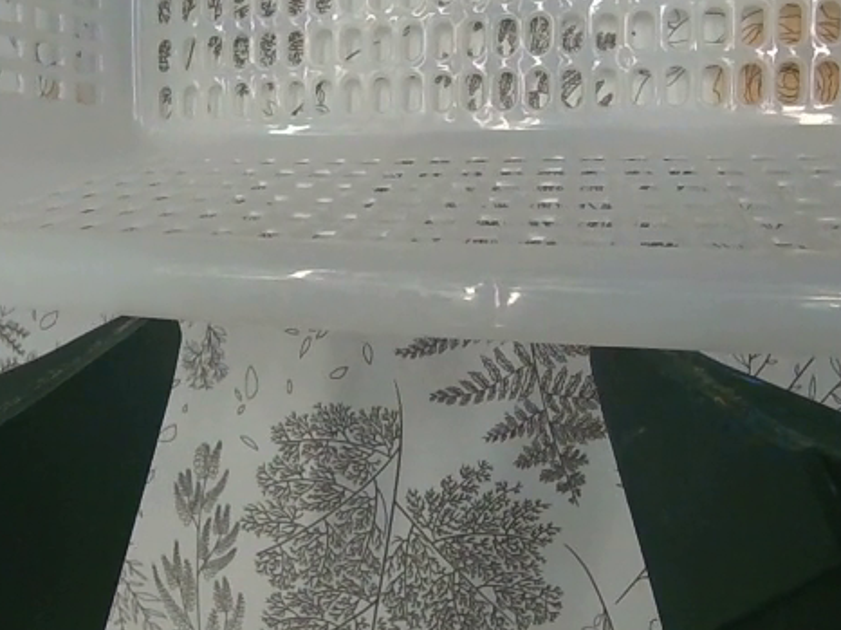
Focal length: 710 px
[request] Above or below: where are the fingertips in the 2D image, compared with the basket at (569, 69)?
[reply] Below
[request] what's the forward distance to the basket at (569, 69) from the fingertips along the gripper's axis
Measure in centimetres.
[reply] Approx. 9.1cm
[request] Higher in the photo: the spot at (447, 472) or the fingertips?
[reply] The fingertips
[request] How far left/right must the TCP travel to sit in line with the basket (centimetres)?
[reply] Right by 5.4cm
